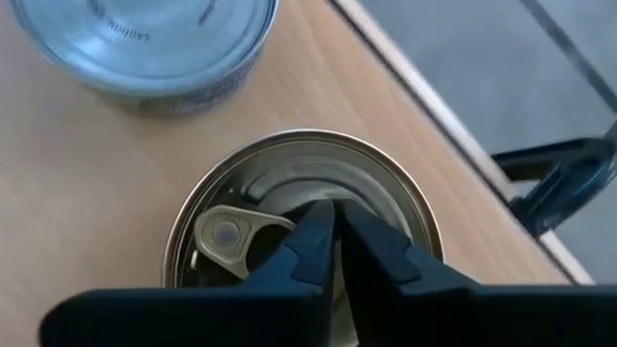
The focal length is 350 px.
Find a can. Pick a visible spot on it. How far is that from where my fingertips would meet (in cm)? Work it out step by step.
Where the fingertips would meet: pixel (340, 216), depth ≈ 10.9 cm
Can: pixel (153, 29), depth ≈ 10.3 cm
Forward = object depth − fingertip depth = 10.3 − 10.9 = -0.6 cm
Right of the fingertips ≈ -5.6 cm
Down from the fingertips ≈ -5.6 cm
Total distance = √(forward² + right² + down²) = √((-0.6)² + (-5.6)² + (-5.6)²) = 7.9 cm
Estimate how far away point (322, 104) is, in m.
0.15
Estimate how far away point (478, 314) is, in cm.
3.6
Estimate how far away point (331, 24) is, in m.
0.15
